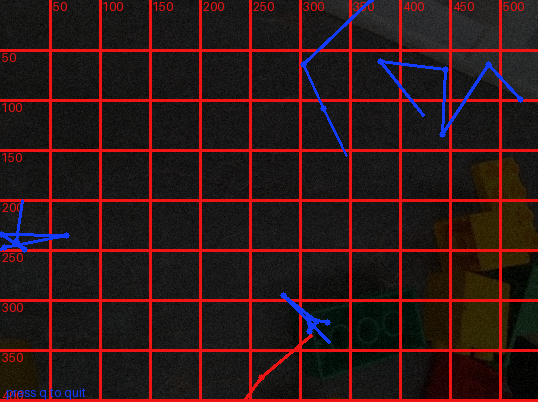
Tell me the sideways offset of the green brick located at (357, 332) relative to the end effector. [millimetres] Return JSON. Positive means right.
{"right_mm": 44}
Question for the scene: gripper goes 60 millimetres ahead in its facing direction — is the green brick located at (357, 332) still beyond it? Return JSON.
{"estimate": true}
